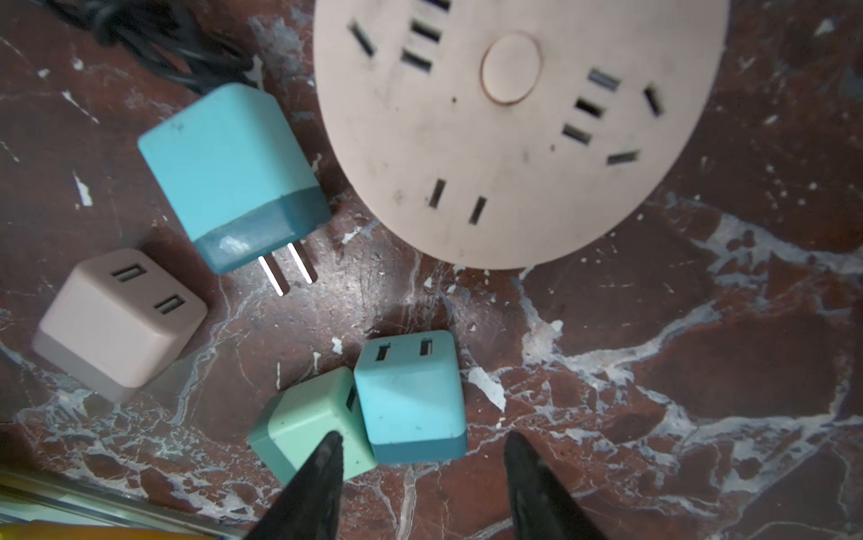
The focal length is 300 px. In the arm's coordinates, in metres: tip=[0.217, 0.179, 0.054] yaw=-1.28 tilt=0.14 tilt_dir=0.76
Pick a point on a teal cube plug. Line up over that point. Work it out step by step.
Teal cube plug: at (316, 407)
Spot straight below the gripper: (427, 393)
Gap right in the image ≈ -0.046 m
Gap up in the image ≈ -0.011 m
Image right, in the arm's axes = (cos(yaw), sin(yaw)) = (cos(-1.28), sin(-1.28)) = (0.287, -0.958)
Image up, in the arm's axes = (-sin(yaw), cos(yaw)) = (0.958, 0.287)
Move = gap right × image right + gap up × image up = -0.046 × (0.287, -0.958) + (-0.011) × (0.958, 0.287) = (-0.024, 0.041) m
New position = tip + move = (0.217, 0.179) + (-0.024, 0.041) = (0.193, 0.220) m
Length of the move = √((-0.024)² + 0.041²) = 0.048 m
Lined up already (within 0.02 m)? 0.048 ≥ 0.02, so no
